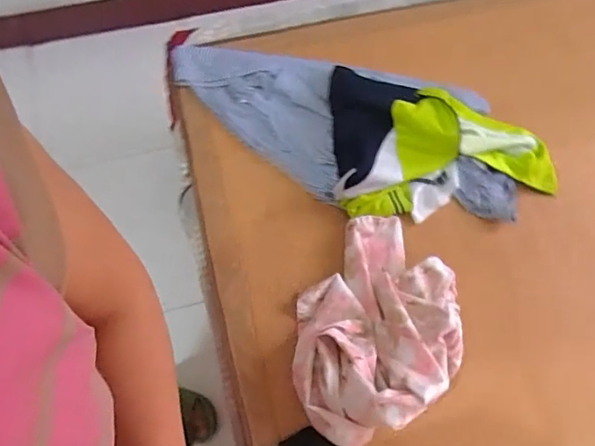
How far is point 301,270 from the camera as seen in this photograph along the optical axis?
908 mm

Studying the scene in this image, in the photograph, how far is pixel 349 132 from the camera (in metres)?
0.987

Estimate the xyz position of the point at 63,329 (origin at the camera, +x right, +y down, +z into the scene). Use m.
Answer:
(-0.122, 0.056, 0.268)

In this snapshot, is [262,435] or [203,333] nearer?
[262,435]

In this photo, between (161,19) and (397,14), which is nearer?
(397,14)

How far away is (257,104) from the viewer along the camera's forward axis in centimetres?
101.6

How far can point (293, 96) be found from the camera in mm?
1018

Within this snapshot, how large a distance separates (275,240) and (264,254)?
1.33 inches

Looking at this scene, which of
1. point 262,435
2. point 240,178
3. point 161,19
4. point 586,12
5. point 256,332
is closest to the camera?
point 262,435

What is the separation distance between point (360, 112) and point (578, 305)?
1.742 feet

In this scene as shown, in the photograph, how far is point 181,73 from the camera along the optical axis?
105.4 centimetres

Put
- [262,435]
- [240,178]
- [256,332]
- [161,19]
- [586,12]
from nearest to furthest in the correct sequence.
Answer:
[262,435]
[256,332]
[240,178]
[586,12]
[161,19]

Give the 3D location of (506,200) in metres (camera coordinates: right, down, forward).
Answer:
(0.400, -0.043, 0.950)

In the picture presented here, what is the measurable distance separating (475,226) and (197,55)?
66.0 centimetres

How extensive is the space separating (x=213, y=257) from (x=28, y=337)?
666mm

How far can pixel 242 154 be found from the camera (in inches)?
38.79

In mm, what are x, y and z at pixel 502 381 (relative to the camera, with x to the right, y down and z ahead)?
(349, 270, 846)

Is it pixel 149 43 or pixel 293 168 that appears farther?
pixel 149 43

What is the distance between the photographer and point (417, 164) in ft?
3.132

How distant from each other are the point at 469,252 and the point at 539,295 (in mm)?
141

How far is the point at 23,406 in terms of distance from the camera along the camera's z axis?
23.6 centimetres

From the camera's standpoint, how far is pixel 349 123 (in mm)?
991

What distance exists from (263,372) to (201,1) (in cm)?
123.4
